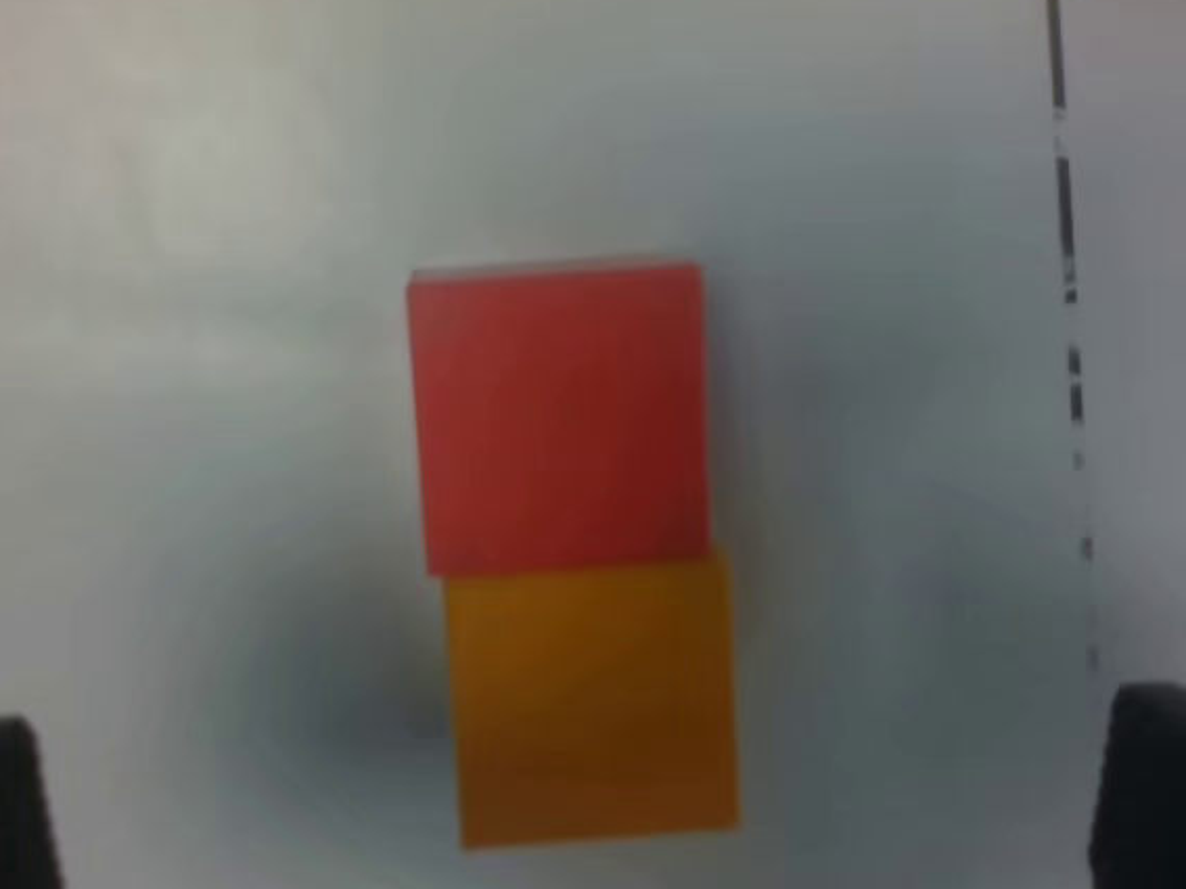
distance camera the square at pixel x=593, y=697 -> approx. 6.8 inches
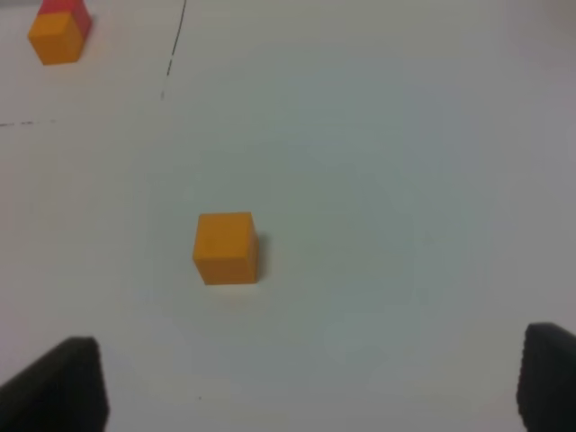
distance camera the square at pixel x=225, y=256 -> approx. 15.3 inches
